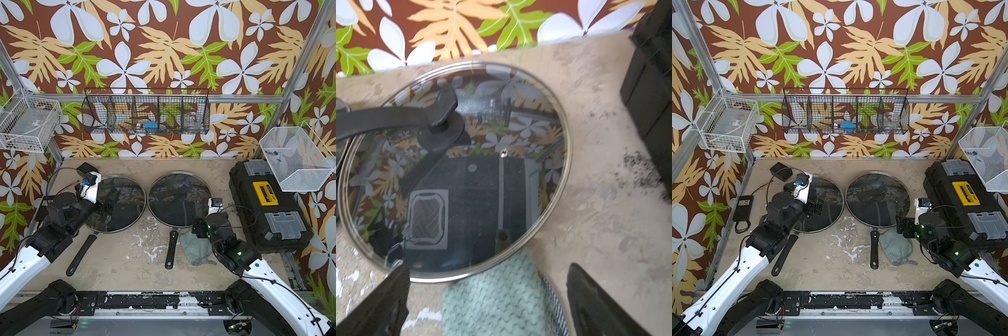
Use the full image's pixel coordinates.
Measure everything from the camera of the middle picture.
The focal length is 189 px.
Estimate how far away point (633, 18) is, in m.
0.447
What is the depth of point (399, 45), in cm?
53.1
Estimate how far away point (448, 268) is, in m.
0.180
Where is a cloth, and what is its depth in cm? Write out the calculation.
Location: (494, 299)
Edge pixels: (442, 292), (545, 292)
Apparent span = 545 - 442 = 103 px
True span ≈ 12.3 cm
Depth = focal length × true span / apparent span = 189 × 12.3 / 103 = 22.6 cm
